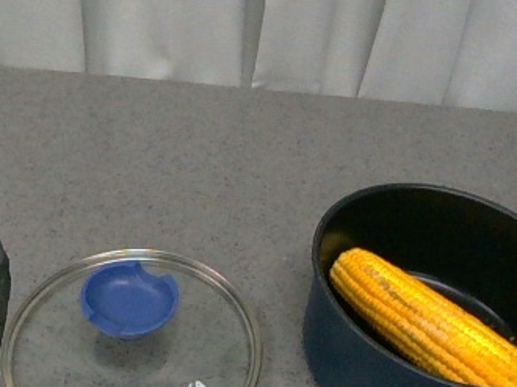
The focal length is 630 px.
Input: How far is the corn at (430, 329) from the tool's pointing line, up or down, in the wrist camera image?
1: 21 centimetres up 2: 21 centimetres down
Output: 2
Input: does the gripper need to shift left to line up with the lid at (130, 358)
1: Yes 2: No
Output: 1
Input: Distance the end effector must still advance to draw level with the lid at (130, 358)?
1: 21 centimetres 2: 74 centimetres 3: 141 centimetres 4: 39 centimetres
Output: 1
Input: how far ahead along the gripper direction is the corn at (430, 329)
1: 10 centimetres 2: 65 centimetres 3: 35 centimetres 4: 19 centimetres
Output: 4
